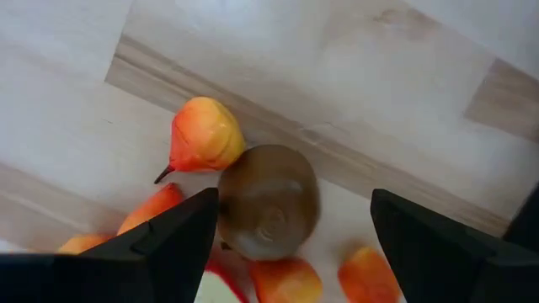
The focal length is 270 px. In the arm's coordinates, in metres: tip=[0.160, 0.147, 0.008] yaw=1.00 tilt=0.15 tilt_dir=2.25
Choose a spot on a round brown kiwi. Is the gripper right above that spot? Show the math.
Round brown kiwi: pixel (269, 200)
Going straight down, the gripper lands at: (296, 199)
Error right in the picture ≈ -0.011 m
Error up in the picture ≈ 0.001 m
Picture right, in the arm's axes = (cos(yaw), sin(yaw)) = (cos(1.00), sin(1.00)) = (0.540, 0.841)
Picture up, in the arm's axes = (-sin(yaw), cos(yaw)) = (-0.841, 0.540)
Move = error right × picture right + error up × picture up = -0.011 × (0.540, 0.841) + 0.001 × (-0.841, 0.540) = (-0.007, -0.009) m
New position = tip + move = (0.160, 0.147) + (-0.007, -0.009) = (0.153, 0.138) m
Distance to move = √((-0.007)² + (-0.009)²) = 0.011 m
Lined up (within 0.02 m)? 0.011 < 0.02, so yes
